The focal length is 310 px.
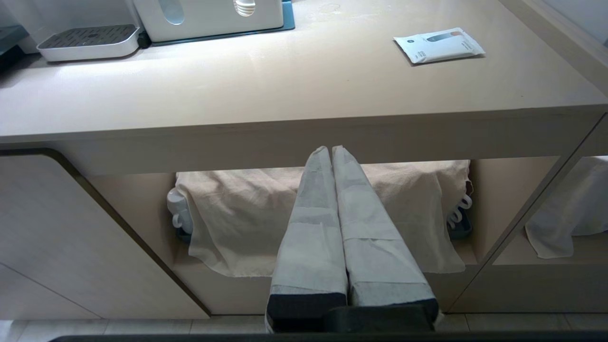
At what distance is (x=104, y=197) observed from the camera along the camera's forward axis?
61.1 centimetres

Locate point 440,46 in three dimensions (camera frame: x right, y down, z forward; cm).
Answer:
(23.4, -22.0, 53.0)

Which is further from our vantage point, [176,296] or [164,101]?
[176,296]

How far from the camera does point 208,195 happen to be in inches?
30.97

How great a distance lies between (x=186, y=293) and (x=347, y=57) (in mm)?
809

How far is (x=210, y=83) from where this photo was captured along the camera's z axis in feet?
1.718

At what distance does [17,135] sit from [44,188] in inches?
5.22

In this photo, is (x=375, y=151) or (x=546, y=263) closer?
(x=375, y=151)

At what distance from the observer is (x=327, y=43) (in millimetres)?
585

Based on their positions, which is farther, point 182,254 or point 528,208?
point 182,254

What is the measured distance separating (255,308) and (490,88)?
0.947 meters

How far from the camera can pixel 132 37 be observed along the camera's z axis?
0.617 metres

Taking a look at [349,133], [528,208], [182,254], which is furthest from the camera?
[182,254]

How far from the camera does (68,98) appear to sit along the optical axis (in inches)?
21.01

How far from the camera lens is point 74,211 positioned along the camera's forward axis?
0.624m

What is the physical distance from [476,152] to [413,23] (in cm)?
30.3

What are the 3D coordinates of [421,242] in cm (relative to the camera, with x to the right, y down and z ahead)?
(29.3, 17.0, 77.5)

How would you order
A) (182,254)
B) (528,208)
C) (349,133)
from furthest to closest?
(182,254) > (528,208) > (349,133)

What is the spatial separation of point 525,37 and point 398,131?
12.70 inches

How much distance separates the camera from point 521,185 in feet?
1.980

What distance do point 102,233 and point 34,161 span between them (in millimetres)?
232

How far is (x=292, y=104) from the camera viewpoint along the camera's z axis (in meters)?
0.461

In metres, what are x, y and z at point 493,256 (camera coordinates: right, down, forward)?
(0.468, 0.203, 0.759)
